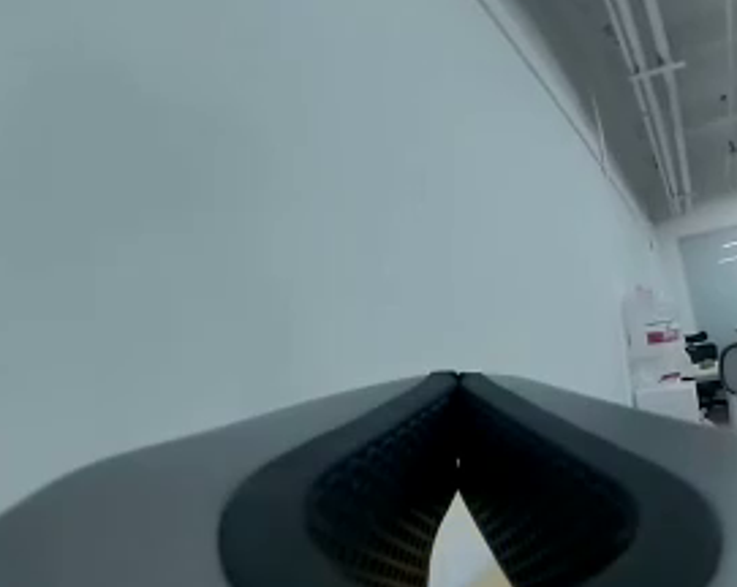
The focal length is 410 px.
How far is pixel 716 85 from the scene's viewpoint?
9.417ft

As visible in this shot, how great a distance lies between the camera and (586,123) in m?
1.91

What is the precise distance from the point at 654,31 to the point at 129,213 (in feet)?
8.28

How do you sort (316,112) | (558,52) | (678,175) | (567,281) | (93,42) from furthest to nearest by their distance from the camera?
(678,175)
(558,52)
(567,281)
(316,112)
(93,42)

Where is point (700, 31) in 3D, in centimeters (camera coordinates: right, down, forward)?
(277.9, -210.1, 225.8)

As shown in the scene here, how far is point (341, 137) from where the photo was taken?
53.0 centimetres

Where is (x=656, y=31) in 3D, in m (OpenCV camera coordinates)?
(1.550, -1.371, 1.559)

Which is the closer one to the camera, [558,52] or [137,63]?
[137,63]

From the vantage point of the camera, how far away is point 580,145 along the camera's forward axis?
5.552ft

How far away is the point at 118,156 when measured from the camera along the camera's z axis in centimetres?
32.0

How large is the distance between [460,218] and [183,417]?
56.3 centimetres

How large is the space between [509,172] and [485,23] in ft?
1.61

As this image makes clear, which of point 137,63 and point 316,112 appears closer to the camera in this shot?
point 137,63

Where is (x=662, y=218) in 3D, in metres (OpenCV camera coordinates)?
(3.524, -0.756, 4.118)

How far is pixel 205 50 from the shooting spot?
37.9cm

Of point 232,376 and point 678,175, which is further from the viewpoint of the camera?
point 678,175

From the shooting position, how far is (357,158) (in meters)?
0.55

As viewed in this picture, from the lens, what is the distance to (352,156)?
0.54m

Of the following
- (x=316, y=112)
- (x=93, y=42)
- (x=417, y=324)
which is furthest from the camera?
(x=417, y=324)

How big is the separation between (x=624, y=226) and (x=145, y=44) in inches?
107.49

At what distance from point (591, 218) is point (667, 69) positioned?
51.78 inches

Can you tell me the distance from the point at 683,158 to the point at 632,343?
250.1cm

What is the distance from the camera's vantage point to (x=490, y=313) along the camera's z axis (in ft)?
2.57
